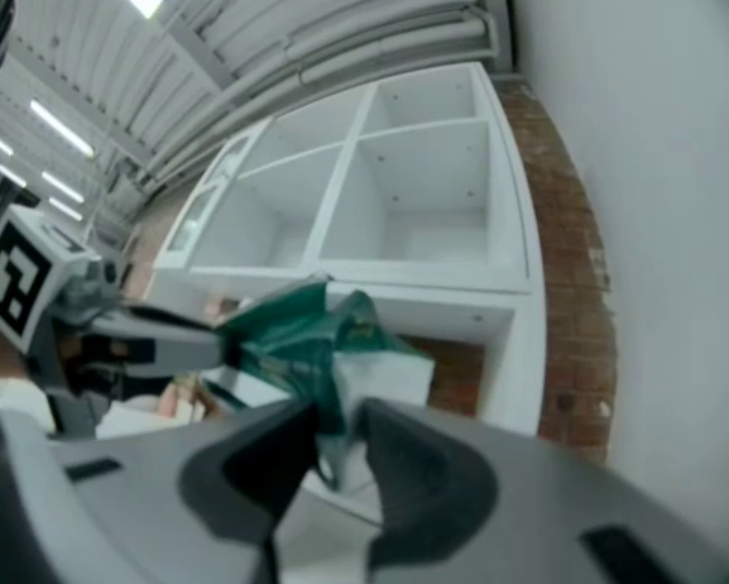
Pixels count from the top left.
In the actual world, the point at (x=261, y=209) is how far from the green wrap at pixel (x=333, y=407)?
Roughly 74.1 centimeters.
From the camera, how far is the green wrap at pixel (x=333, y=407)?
Roughly 10.8 centimeters.
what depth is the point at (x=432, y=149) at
Roughly 40.6 centimeters.
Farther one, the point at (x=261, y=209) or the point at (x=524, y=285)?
The point at (x=261, y=209).
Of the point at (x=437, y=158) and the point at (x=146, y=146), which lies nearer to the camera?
The point at (x=437, y=158).
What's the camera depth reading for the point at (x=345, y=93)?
Roughly 56.6 centimeters.
